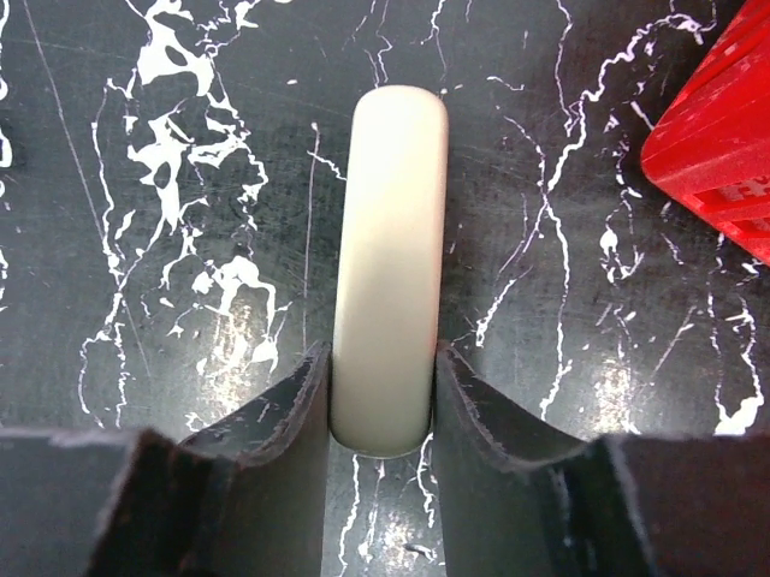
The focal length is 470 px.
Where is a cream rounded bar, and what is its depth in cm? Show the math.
Location: (389, 285)
Edges: (376, 454), (404, 86)
Span in the image = sqrt((404 - 376)^2 + (454 - 86)^2) = 369 px
Physical span: about 10.0 cm
Depth = focal length * physical span / span in the image = 470 * 10.0 / 369 = 12.7 cm
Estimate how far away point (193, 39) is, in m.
0.17
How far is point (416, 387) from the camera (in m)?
0.12
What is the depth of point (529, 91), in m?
0.17
